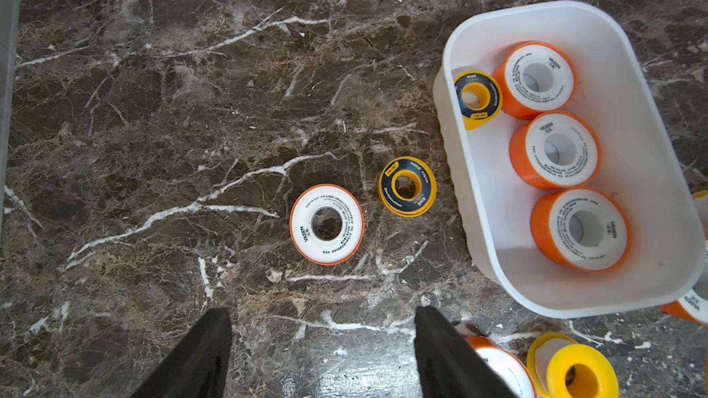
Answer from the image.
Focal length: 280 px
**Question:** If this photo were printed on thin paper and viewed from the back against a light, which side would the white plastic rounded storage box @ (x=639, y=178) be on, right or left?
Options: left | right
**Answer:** left

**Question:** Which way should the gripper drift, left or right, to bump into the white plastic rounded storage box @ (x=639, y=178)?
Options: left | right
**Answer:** right

